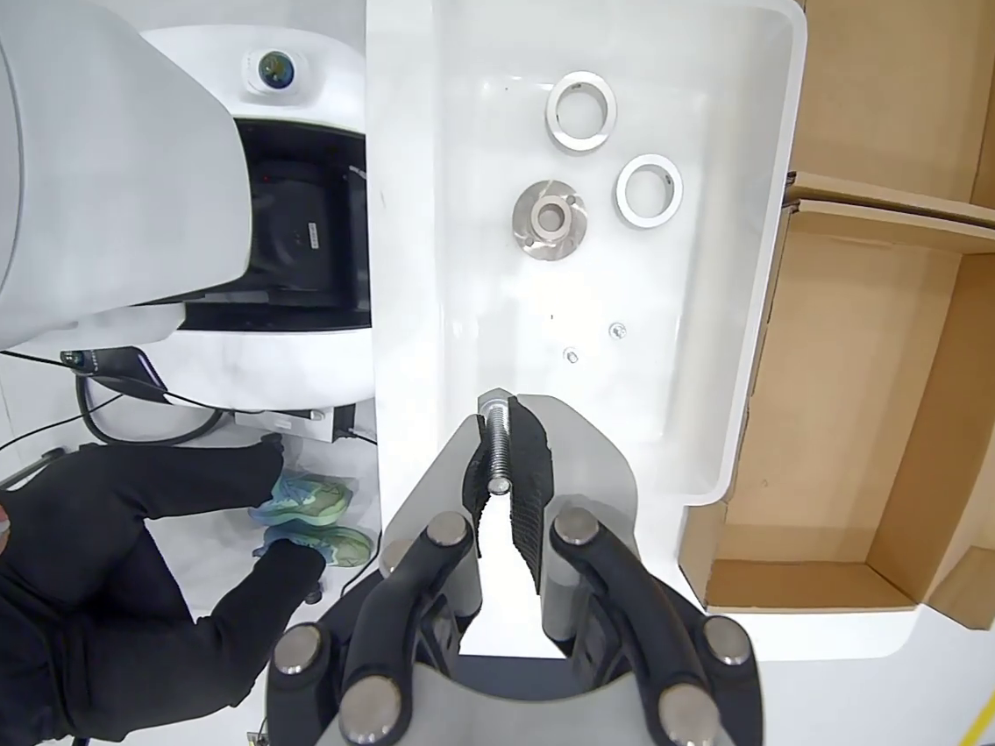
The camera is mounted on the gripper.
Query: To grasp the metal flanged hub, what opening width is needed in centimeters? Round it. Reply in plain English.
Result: 6 cm wide.
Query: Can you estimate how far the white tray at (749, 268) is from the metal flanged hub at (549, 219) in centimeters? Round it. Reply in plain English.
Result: Around 14 cm.
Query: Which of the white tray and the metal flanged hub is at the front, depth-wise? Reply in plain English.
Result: It looks like the white tray is nearer.
